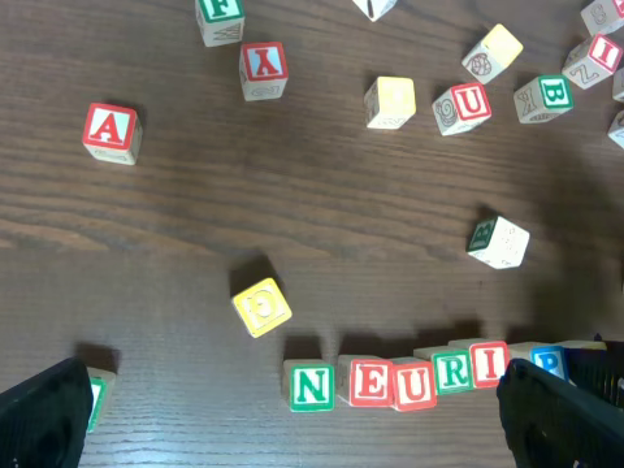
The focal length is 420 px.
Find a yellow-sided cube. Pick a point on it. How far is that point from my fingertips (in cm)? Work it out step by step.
Where the fingertips would meet: at (287, 384), depth ≈ 9.5 cm
Yellow-sided cube: at (260, 304), depth ≈ 27.8 cm
Forward = object depth − fingertip depth = 27.8 − 9.5 = 18.3 cm
Right of the fingertips ≈ -1.9 cm
Down from the fingertips ≈ 1.2 cm
Distance = √(forward² + right² + down²) = √(18.3² + (-1.9)² + 1.2²) = 18.4 cm
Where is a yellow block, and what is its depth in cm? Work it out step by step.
Location: (501, 43)
Edges: (489, 33), (514, 57)
Apparent size = √((514 − 489)² + (57 − 33)²) = 35 px
Real size ≈ 2.9 cm
Depth = focal length × real size / apparent size = 420 × 2.9 / 35 = 34.8 cm
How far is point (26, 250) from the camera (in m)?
0.28
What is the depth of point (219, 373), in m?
0.29
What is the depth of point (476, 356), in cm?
30.2
